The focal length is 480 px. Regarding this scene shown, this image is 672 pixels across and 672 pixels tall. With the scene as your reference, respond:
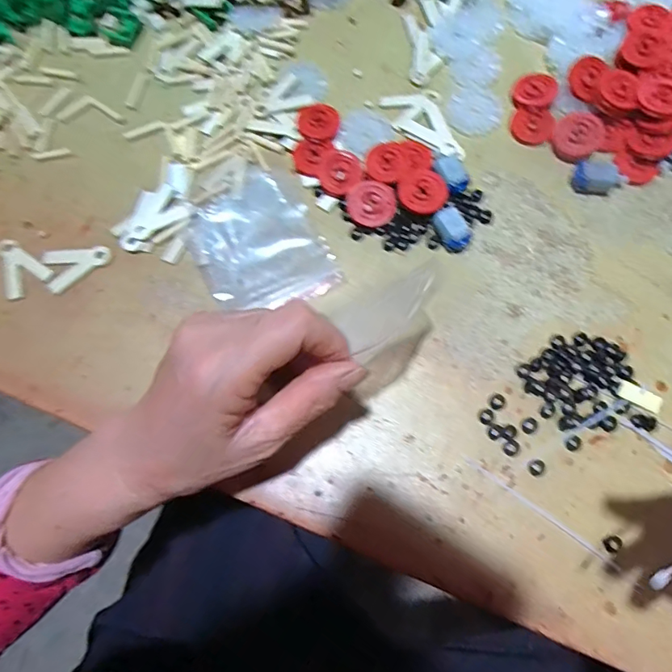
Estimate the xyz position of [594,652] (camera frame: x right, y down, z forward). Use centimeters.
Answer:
(14.2, 17.3, 26.4)

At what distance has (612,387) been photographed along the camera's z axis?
0.30 metres

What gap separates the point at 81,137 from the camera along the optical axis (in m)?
0.36

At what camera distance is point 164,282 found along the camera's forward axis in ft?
1.08

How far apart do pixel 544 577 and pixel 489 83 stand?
0.34 metres

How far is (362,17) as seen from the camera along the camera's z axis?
1.269ft

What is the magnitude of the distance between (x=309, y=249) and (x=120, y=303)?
0.13 m

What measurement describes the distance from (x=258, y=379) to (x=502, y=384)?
0.18 metres

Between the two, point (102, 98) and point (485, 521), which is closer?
point (485, 521)

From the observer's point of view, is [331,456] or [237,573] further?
[237,573]

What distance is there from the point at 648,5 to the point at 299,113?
27.4 centimetres

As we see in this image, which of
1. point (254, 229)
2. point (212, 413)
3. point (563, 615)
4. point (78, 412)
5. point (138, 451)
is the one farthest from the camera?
point (254, 229)

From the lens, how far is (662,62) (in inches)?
13.46

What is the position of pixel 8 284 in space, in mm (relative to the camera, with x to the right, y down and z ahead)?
(-222, -35, 327)

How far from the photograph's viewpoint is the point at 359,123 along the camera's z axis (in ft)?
1.17

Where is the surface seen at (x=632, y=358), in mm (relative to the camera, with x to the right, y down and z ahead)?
(192, 14, 313)

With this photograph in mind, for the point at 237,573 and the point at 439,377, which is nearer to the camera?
the point at 439,377

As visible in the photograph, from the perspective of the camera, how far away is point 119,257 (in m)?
0.34

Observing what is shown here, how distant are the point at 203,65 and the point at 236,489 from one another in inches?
12.38

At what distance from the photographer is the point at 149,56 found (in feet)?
1.25

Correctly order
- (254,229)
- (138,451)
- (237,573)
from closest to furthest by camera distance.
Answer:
(138,451), (254,229), (237,573)

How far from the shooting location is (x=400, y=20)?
1.254 feet

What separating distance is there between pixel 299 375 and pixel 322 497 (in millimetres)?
101
